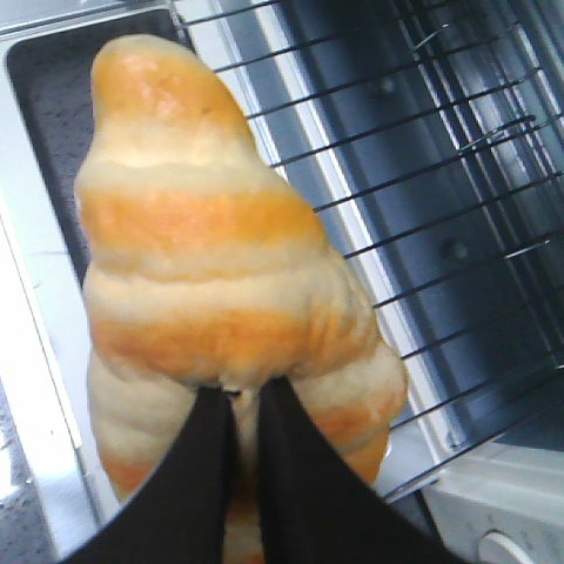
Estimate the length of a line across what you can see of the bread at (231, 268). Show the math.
Real span ≈ 5.7 cm
Edge pixels: (92, 360), (314, 215)
Apparent span = sqrt((314 - 92)^2 + (360 - 215)^2) = 265 px
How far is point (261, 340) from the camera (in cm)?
10.9
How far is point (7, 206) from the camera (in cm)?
25.5
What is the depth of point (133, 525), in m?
0.069
